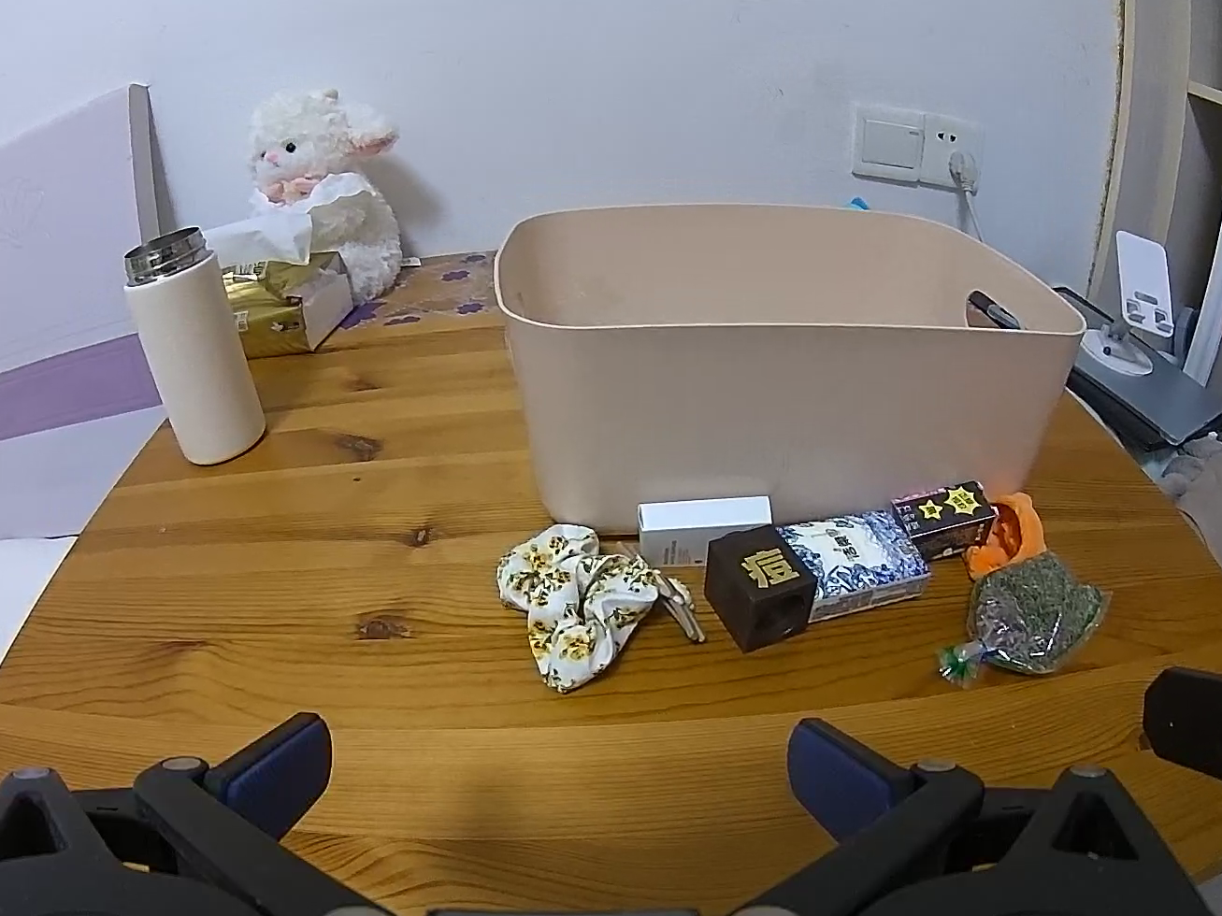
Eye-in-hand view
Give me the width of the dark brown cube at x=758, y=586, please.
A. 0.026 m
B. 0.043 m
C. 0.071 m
B
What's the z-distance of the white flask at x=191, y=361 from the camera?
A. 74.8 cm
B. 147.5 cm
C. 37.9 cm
C
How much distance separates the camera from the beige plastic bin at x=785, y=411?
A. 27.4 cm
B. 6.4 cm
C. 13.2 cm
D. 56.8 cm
A
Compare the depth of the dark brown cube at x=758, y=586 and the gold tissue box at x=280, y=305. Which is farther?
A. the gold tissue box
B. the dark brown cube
A
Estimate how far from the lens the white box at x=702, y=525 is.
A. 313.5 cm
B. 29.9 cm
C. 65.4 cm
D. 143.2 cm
B
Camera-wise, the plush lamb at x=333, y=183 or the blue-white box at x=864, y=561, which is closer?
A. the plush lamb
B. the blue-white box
B
